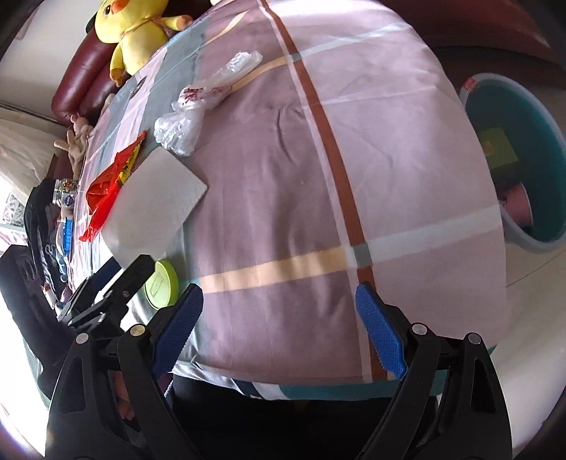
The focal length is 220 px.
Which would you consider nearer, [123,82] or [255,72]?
[255,72]

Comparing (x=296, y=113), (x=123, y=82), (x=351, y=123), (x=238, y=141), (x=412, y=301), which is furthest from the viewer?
(x=123, y=82)

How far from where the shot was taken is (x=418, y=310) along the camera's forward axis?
0.108m

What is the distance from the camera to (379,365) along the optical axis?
0.356 ft

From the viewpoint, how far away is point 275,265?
15.5cm

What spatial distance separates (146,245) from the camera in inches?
7.92

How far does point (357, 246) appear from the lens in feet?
0.436

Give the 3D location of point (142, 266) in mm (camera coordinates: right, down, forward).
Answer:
(-108, 30, 145)

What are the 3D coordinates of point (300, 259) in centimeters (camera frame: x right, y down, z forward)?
(1.4, 2.2, 14.8)

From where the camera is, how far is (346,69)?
0.152 metres

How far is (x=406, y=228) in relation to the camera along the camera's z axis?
4.72 inches

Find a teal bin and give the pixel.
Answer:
(552, 148)

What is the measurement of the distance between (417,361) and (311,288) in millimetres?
93

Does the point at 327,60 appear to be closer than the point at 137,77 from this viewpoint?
Yes

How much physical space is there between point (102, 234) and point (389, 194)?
309mm

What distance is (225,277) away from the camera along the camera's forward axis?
175 mm

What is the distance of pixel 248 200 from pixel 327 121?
3.52 inches

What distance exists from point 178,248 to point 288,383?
0.164 m
